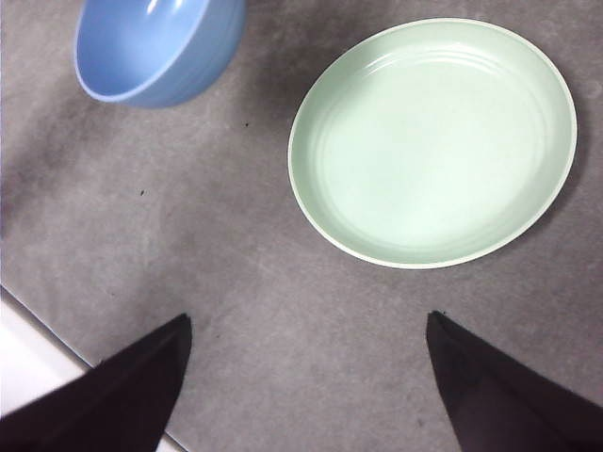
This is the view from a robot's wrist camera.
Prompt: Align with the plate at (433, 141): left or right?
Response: My answer: right.

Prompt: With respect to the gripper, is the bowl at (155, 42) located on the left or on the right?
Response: Left, no doubt.

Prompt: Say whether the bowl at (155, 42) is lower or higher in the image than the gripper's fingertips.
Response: The bowl at (155, 42) is higher in the image.

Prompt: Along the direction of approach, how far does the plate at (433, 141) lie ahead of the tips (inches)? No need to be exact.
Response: The plate at (433, 141) is 9in ahead.

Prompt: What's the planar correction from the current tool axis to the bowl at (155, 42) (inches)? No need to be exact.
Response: It's 5in left and 3in up in the gripper's frame.

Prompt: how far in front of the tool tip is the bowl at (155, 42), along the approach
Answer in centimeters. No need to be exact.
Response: Around 27cm to go.

